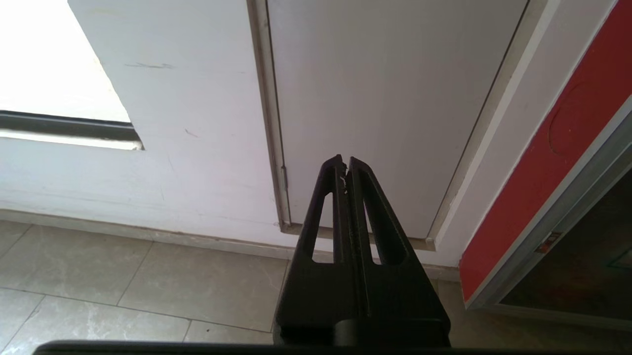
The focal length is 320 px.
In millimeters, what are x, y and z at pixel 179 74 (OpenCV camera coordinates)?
(-329, -260, 762)

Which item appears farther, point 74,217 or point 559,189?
point 74,217

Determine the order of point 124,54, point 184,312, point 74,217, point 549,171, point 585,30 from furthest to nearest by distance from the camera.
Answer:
1. point 74,217
2. point 184,312
3. point 124,54
4. point 549,171
5. point 585,30

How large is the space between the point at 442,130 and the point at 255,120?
1.544ft

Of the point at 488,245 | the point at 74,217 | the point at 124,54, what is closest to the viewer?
the point at 124,54

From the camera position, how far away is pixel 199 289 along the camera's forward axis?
1193 millimetres

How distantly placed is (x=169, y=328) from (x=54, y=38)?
93.2 centimetres

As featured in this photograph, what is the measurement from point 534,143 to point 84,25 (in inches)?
40.97

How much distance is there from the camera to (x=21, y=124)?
1037mm

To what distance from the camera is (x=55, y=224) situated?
4.500ft

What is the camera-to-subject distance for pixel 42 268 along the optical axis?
125.3 centimetres

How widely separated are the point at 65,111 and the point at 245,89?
0.66 meters

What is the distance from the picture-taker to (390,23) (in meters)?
0.64

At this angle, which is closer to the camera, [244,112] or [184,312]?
[244,112]

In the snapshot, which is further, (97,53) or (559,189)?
(97,53)

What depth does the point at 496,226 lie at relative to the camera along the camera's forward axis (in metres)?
0.85

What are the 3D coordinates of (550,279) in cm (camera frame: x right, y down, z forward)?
(60.1, 25.0, 82.6)

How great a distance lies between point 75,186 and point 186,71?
759 mm

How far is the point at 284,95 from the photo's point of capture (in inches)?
31.26

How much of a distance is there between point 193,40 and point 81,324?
1.06 meters

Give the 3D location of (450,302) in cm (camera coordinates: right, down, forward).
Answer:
(47.6, 42.8, 114.8)

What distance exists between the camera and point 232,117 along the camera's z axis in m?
0.83

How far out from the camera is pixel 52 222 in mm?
1364
